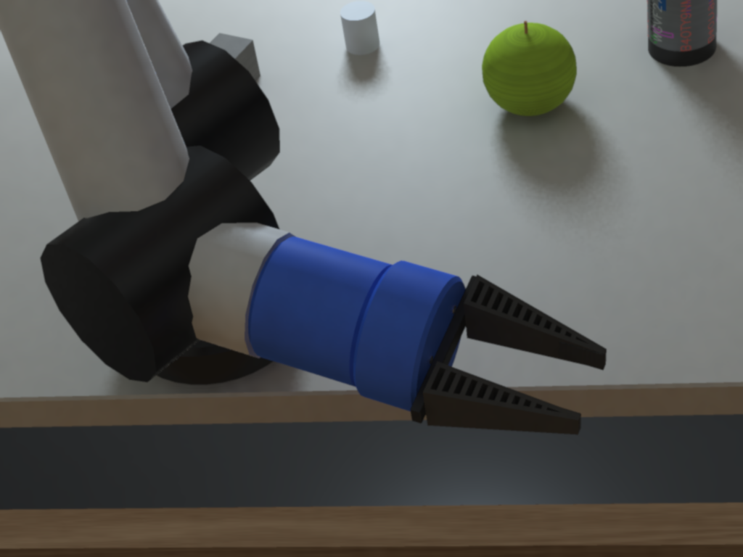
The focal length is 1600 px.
Question: Give the depth of the cylinder seen at (x=360, y=27) relative to the camera. A rough figure will do.
Answer: 133cm

Question: Range to the spot at pixel (x=604, y=170)? A rough figure will do.
Answer: 119cm

Question: Relative to the camera, is the spot at pixel (x=347, y=246) farther off than the spot at pixel (x=262, y=6)?
Answer: No

Question: Would you say the spot at pixel (x=29, y=50) or the spot at pixel (x=515, y=77) is farther from the camera?
Answer: The spot at pixel (x=515, y=77)

Question: Tell me which of the spot at pixel (x=654, y=10) and the spot at pixel (x=252, y=162) sits nearer to the lens.
Answer: The spot at pixel (x=252, y=162)

